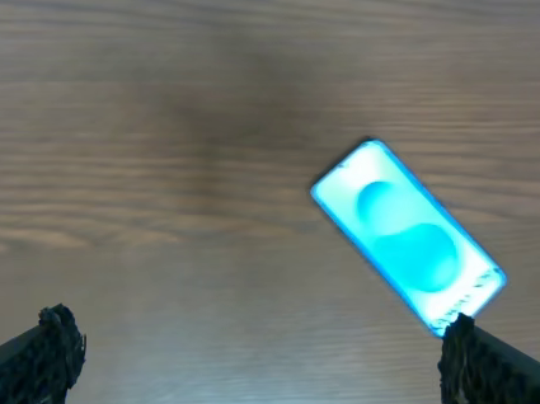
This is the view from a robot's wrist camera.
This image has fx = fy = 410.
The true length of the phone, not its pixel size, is 159 mm.
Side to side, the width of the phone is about 75 mm.
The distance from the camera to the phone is 335 mm.
